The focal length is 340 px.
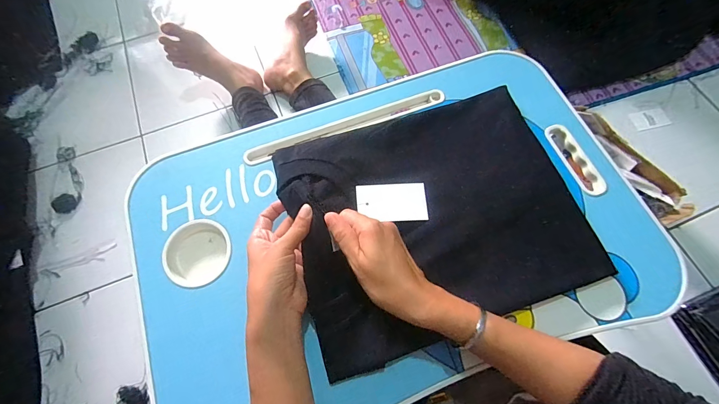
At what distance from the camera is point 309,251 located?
0.35m

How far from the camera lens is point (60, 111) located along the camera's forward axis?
0.75 m

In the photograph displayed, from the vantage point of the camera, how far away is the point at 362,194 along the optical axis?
1.277 feet

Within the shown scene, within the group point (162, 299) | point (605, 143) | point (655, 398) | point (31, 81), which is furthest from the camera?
point (31, 81)

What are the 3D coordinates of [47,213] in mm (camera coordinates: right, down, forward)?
(-622, 23, 659)

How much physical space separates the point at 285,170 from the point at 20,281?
0.58 m

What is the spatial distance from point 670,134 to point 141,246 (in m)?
1.06

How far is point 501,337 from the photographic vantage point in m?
0.29

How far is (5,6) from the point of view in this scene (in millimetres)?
719

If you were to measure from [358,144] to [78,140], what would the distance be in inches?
27.15

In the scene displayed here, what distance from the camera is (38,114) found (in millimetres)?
750

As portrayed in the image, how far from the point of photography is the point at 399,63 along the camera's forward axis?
80.1 cm

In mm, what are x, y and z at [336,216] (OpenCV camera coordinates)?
(-23, 14, 335)

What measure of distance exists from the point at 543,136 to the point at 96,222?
80.6cm

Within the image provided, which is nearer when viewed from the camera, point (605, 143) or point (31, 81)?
point (605, 143)

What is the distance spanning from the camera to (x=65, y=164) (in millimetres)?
695

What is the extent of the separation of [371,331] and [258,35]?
2.622ft

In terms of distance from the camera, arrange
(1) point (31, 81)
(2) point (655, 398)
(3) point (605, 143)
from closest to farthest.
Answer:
(2) point (655, 398) → (3) point (605, 143) → (1) point (31, 81)

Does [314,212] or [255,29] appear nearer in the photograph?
[314,212]

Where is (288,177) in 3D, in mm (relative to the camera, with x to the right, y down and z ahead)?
(-80, -27, 372)

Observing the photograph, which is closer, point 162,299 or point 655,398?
point 655,398

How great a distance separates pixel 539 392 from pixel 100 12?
120.7 cm

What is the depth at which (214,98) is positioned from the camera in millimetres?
765
